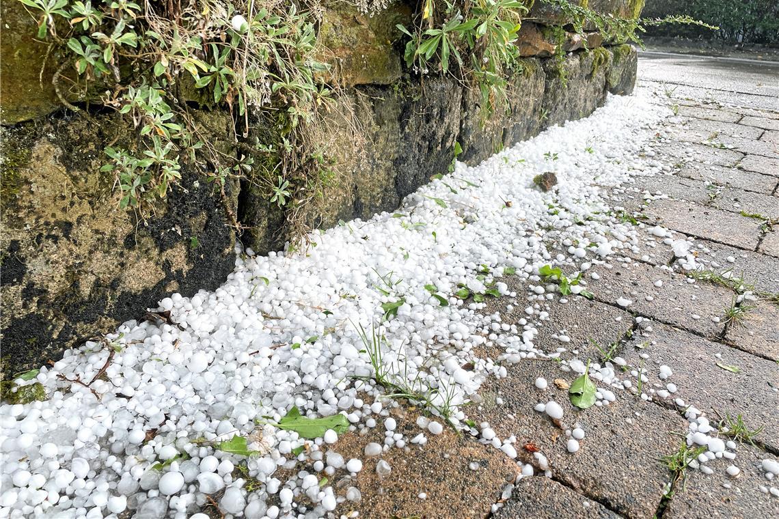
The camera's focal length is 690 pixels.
- 3D dist the stone paving block at <663, 297> to the green leaf at <312, 424>: 46.4 cm
- depth to the green leaf at <312, 424>: 60.3 cm
- the green leaf at <312, 424> longest visible dimension: 6.2 cm
